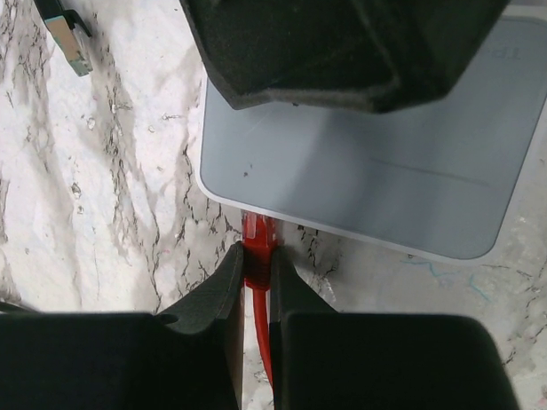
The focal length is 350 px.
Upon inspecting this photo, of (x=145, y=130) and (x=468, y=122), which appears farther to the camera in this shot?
(x=145, y=130)

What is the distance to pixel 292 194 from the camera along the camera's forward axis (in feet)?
0.389

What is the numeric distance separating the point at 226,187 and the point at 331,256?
0.171ft

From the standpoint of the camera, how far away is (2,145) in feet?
0.705

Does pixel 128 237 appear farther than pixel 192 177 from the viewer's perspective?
Yes

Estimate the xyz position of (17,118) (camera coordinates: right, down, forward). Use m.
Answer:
(-0.149, -0.050, 0.203)

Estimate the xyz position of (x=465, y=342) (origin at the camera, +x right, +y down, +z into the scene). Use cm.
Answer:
(1.8, 1.3, 3.3)

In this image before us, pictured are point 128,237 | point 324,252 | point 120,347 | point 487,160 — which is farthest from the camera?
point 128,237

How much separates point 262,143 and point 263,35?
0.054 meters

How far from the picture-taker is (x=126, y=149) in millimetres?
175

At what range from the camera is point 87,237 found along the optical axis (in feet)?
0.669

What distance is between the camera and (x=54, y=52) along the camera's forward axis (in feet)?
0.584

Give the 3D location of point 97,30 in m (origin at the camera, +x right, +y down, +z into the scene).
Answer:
(-0.083, -0.082, 0.164)

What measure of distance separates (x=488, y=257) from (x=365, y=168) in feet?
0.144

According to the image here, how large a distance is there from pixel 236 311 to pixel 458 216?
6.8 cm

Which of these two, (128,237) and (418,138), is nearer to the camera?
(418,138)

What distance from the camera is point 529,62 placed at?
8.6 cm

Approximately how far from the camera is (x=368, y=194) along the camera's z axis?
10.8cm

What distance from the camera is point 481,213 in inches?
3.81

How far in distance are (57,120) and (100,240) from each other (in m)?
0.070

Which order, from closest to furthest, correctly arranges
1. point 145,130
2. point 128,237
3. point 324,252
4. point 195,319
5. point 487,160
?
1. point 195,319
2. point 487,160
3. point 324,252
4. point 145,130
5. point 128,237

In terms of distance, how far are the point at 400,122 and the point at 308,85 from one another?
50 millimetres

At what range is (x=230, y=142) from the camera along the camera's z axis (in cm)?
12.3
